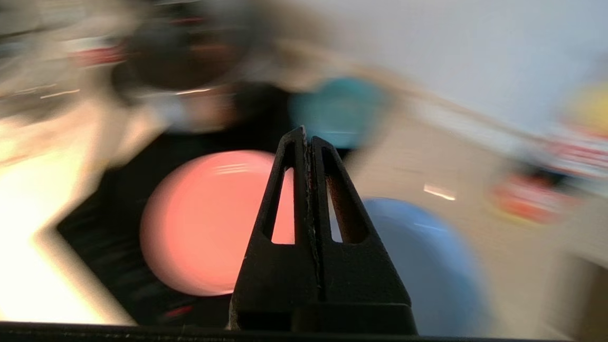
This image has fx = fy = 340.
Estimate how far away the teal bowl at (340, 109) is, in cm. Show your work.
Real size ≈ 12.5 cm
Edge pixels: (311, 91), (373, 129)
Size in pixels = √((373 − 311)² + (129 − 91)²) = 73 px
Depth = focal length × real size / size in pixels = 340 × 12.5 / 73 = 58.2 cm
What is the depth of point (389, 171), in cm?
48.4
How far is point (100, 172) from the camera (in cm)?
55.5
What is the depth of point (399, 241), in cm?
42.4
